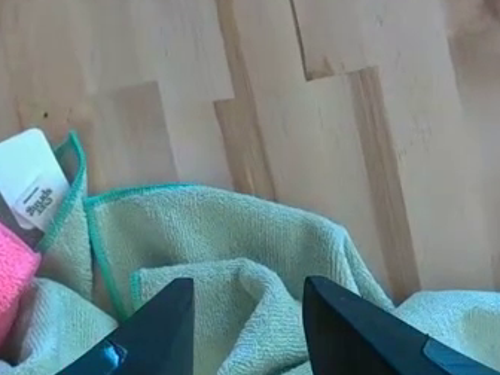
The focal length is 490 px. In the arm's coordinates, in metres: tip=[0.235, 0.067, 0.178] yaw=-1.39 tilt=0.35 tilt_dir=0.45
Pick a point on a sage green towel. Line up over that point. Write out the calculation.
Sage green towel: at (247, 276)
Going straight down, the gripper lands at: (263, 247)
Offset right in the image ≈ -0.009 m
Offset up in the image ≈ -0.015 m
Image right, in the arm's axes = (cos(yaw), sin(yaw)) = (cos(-1.39), sin(-1.39)) = (0.180, -0.984)
Image up, in the arm's axes = (-sin(yaw), cos(yaw)) = (0.984, 0.180)
Move = offset right × image right + offset up × image up = -0.009 × (0.180, -0.984) + (-0.015) × (0.984, 0.180) = (-0.016, 0.006) m
New position = tip + move = (0.235, 0.067) + (-0.016, 0.006) = (0.219, 0.073) m
Length of the move = √((-0.016)² + 0.006²) = 0.017 m
Lined up to begin with (within 0.02 m)? 0.017 < 0.02, so yes
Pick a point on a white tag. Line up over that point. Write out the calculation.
White tag: at (27, 176)
Going straight down, the gripper lands at: (263, 247)
Offset right in the image ≈ -0.132 m
Offset up in the image ≈ 0.040 m
Image right, in the arm's axes = (cos(yaw), sin(yaw)) = (cos(-1.39), sin(-1.39)) = (0.180, -0.984)
Image up, in the arm's axes = (-sin(yaw), cos(yaw)) = (0.984, 0.180)
Move = offset right × image right + offset up × image up = -0.132 × (0.180, -0.984) + 0.040 × (0.984, 0.180) = (0.016, 0.137) m
New position = tip + move = (0.235, 0.067) + (0.016, 0.137) = (0.251, 0.204) m
Length of the move = √(0.016² + 0.137²) = 0.138 m
Lined up to begin with (within 0.02 m)? 0.138 ≥ 0.02, so no
